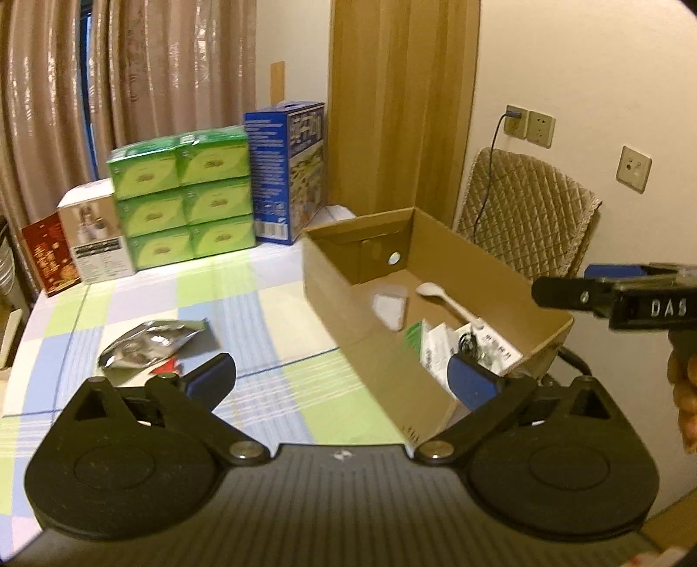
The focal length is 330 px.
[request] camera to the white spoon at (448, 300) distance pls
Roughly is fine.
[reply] 20 in
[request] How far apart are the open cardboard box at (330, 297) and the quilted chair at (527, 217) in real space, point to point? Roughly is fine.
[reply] 26 in
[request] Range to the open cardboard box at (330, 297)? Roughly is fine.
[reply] 17 in
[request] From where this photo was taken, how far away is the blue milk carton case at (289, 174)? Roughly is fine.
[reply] 24 in
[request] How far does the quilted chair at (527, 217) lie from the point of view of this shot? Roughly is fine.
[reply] 30 in
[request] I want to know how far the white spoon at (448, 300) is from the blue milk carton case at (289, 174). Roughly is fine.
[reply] 15 in
